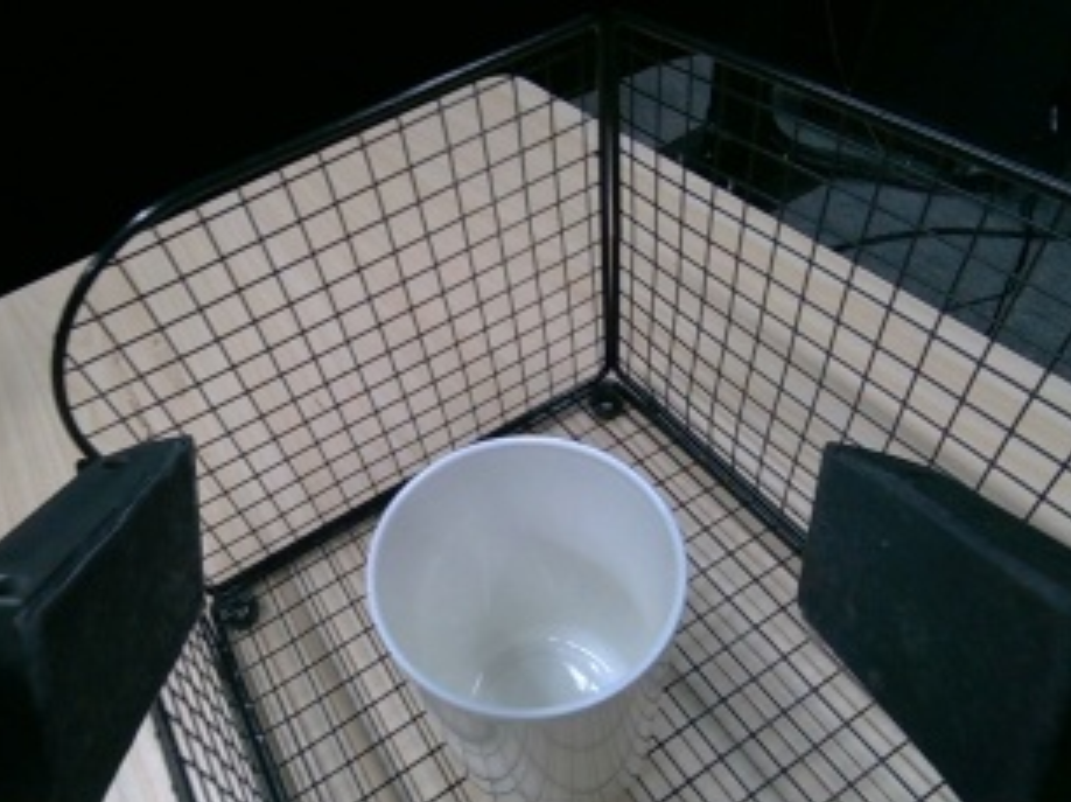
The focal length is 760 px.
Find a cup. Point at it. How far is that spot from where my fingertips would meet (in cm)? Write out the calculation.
Where the fingertips would meet: at (486, 464), depth ≈ 11.2 cm
Cup: at (526, 614), depth ≈ 26.1 cm
Forward = object depth - fingertip depth = 26.1 - 11.2 = 14.9 cm
Right of the fingertips ≈ 2.6 cm
Down from the fingertips ≈ 6.0 cm
Total distance = √(forward² + right² + down²) = √(14.9² + 2.6² + 6.0²) = 16.3 cm
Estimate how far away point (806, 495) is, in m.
0.291
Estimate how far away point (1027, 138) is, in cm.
133.2
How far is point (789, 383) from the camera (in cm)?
32.6
